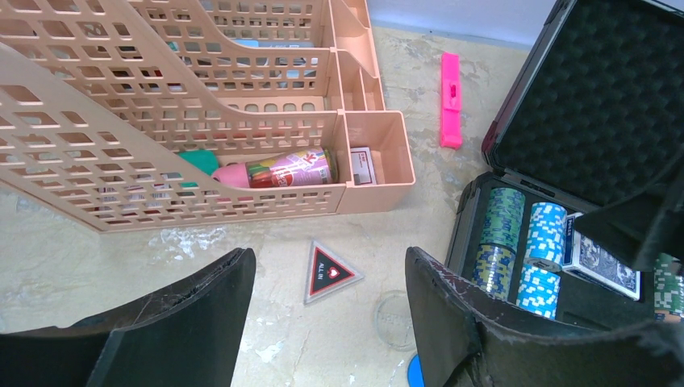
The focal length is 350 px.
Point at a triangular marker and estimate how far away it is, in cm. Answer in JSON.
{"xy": [333, 274], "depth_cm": 37.4}
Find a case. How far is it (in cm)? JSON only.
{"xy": [582, 141], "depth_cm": 40.1}
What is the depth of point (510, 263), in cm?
35.1
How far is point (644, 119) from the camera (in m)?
0.388
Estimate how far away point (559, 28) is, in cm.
35.1
